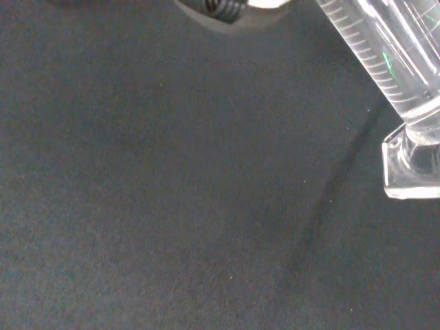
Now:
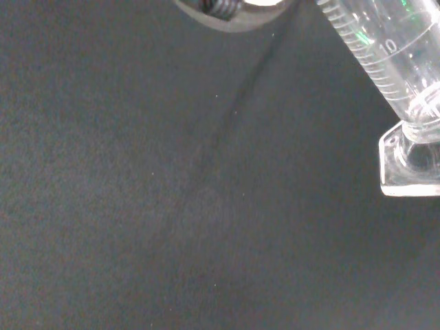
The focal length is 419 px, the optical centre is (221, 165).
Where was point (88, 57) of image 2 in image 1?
[162, 145]
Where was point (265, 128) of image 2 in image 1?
[373, 220]
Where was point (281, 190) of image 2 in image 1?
[406, 307]
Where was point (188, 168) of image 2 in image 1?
[275, 271]
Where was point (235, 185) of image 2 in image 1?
[340, 297]
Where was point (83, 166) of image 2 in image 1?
[151, 266]
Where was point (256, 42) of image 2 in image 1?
[348, 120]
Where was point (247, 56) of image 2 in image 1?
[339, 135]
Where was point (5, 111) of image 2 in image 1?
[74, 204]
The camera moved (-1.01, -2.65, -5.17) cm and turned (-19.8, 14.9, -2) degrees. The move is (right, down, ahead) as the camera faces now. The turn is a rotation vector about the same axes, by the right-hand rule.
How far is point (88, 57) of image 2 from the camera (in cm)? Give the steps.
In image 1: (162, 145)
Lens distortion: small
Without the rotation = (162, 145) rotated by (19.8, -14.9, 2) degrees = (36, -22)
Shift in y = -22 − 57 = -79 px
Pixels from centre = -22 − 165 = -187 px
Depth = (focal length × move down − pixels from centre × move ahead) ÷ shift = (419 × (-2.65) − (-187) × (-5.17)) ÷ (-79) = (-1110.35 − 966.79) ÷ (-79) = -2077.14 ÷ (-79) = 26.3 cm
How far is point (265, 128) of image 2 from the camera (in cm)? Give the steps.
In image 1: (373, 220)
Lens distortion: small
Without the rotation = (373, 220) rotated by (19.8, -14.9, 2) degrees = (259, 77)
Shift in y = 77 − 128 = -51 px
Pixels from centre = 77 − 165 = -88 px
Depth = (focal length × move down − pixels from centre × move ahead) ÷ shift = (419 × (-2.65) − (-88) × (-5.17)) ÷ (-51) = (-1110.35 − 454.96) ÷ (-51) = -1565.31 ÷ (-51) = 30.7 cm
